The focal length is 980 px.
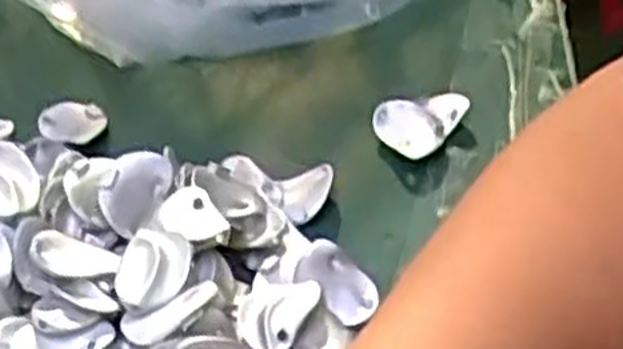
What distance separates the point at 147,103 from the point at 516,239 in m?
0.24

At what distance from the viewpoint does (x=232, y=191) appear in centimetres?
39.9

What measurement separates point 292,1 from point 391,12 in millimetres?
50

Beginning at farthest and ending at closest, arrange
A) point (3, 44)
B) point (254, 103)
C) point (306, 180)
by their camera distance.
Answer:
point (3, 44)
point (254, 103)
point (306, 180)

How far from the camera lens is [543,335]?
259 mm

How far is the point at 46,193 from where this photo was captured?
367 mm

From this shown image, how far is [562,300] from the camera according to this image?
270 millimetres

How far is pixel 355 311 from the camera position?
0.37 metres

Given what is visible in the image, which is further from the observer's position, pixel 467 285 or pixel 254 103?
pixel 254 103

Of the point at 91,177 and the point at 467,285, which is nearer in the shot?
the point at 467,285

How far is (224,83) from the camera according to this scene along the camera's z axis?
462 millimetres

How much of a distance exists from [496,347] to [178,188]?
16.5cm

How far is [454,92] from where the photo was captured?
1.461 feet

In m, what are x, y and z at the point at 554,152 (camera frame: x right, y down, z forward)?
(0.076, -0.007, 0.307)

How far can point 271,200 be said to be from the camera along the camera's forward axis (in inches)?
16.15

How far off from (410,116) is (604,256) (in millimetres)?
164

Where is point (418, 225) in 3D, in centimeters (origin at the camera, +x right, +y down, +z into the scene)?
(4.4, 2.1, 40.6)

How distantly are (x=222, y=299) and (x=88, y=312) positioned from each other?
4.8 centimetres

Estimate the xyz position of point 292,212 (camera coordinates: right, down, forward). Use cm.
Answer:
(-0.8, 1.6, 40.6)

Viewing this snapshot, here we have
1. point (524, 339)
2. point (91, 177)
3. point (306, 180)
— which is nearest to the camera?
point (524, 339)

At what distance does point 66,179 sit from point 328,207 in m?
0.11

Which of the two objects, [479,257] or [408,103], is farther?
[408,103]

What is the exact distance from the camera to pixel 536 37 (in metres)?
0.48
